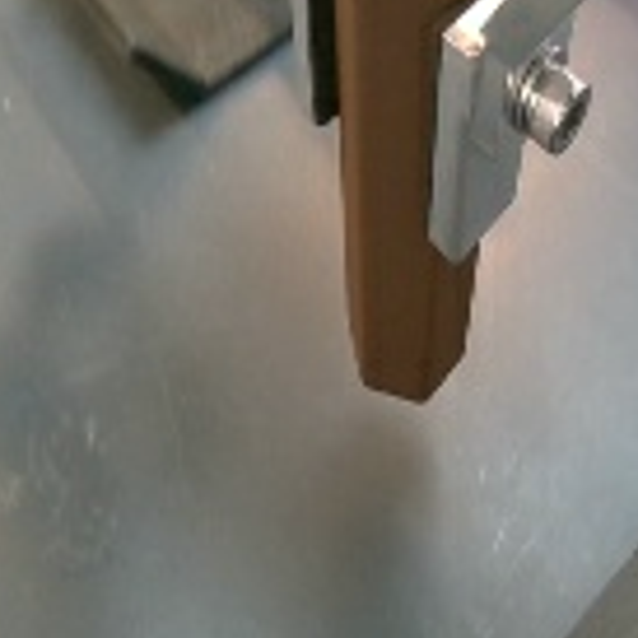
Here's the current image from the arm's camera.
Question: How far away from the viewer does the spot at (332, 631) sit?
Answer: The camera is separated from the spot at (332, 631) by 206 mm.

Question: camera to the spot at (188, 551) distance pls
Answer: The range from the camera to the spot at (188, 551) is 220 mm.

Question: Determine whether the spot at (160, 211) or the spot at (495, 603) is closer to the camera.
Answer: The spot at (160, 211) and the spot at (495, 603) differ in depth, and the closer of them is the spot at (495, 603).

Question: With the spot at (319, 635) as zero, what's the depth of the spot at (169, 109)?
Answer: From the camera, the spot at (169, 109) is more distant than the spot at (319, 635) by 93 mm.

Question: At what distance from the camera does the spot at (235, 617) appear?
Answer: The distance between the lens and the spot at (235, 617) is 211 mm.

